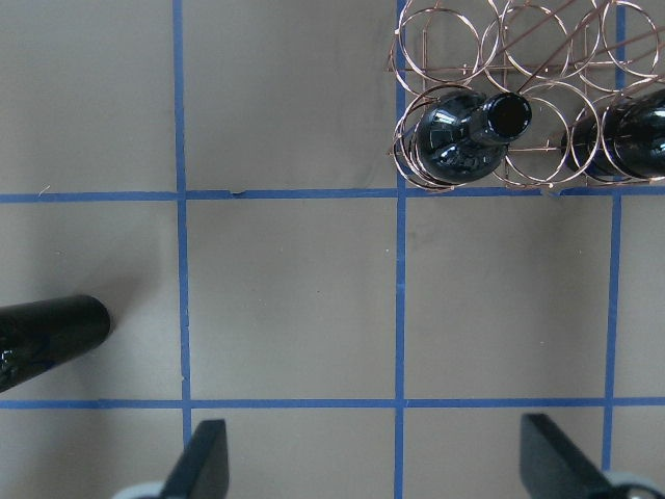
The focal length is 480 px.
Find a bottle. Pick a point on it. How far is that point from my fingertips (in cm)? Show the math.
Where the fingertips would meet: pixel (371, 426), depth ~ 16.0 cm
Bottle: pixel (464, 134), depth ~ 33.5 cm
Ahead = object depth - fingertip depth = 33.5 - 16.0 = 17.5 cm
Right of the fingertips ~ 7.7 cm
Down from the fingertips ~ -13.8 cm
Straight-line distance = sqrt(ahead**2 + right**2 + down**2) = sqrt(17.5**2 + 7.7**2 + (-13.8)**2) = 23.6 cm
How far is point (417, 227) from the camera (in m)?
0.54
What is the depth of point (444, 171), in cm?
37.4
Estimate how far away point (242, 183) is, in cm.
53.3
